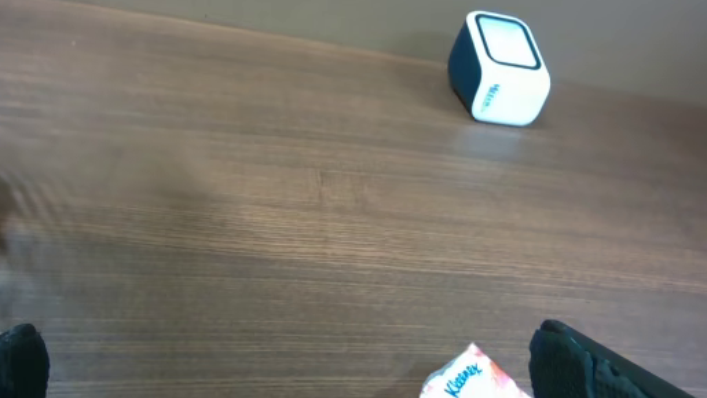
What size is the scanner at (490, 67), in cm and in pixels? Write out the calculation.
Real size: about 11.6 cm
Opposite edges: (449, 61), (550, 77)
Apparent size = sqrt((550 - 449)^2 + (77 - 61)^2) = 102 px
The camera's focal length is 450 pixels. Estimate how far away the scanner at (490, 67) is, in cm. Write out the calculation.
Depth = focal length * real size / apparent size = 450 * 11.6 / 102 = 51.2 cm
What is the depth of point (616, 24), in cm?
61.4
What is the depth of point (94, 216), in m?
0.305
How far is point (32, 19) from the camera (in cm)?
49.3
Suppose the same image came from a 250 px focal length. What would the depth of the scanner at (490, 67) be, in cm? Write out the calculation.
Depth = focal length * real size / apparent size = 250 * 11.6 / 102 = 28.4 cm
